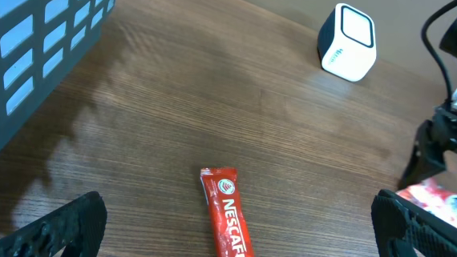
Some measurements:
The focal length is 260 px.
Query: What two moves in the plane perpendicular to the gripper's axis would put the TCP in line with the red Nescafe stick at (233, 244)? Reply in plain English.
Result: Slide 4 mm to the left and 96 mm down.
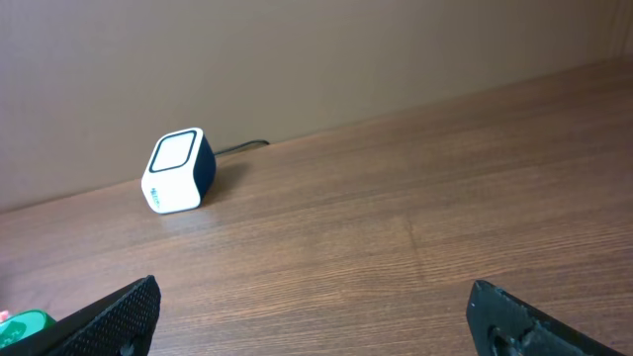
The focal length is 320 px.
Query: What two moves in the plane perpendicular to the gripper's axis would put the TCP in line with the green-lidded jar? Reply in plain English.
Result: Slide 216 mm to the left and 130 mm down.
